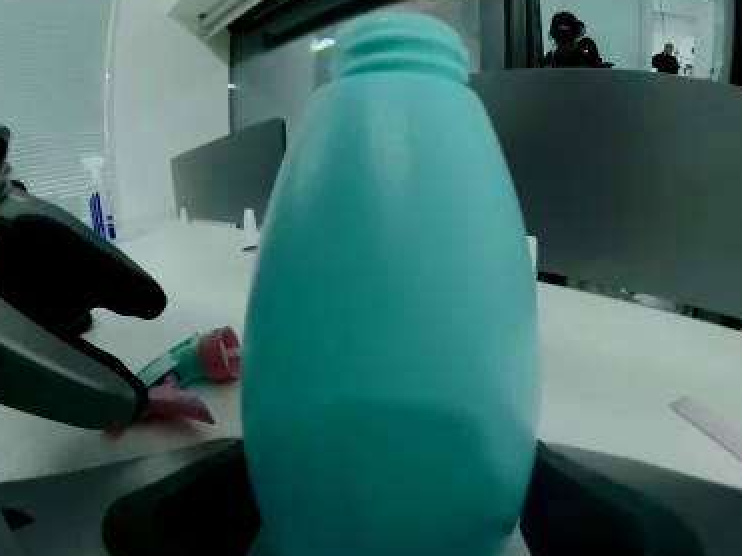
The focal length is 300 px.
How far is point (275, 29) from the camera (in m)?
1.146
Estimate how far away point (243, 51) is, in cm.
122.2
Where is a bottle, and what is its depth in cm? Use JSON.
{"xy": [391, 375], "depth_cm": 5.0}
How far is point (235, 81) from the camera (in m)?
1.290
